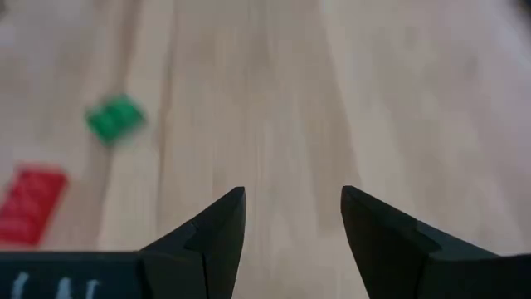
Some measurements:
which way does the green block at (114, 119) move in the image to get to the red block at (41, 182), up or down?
down

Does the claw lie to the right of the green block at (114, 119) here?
yes

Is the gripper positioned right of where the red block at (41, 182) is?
yes

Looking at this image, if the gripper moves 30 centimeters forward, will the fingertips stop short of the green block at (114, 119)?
no

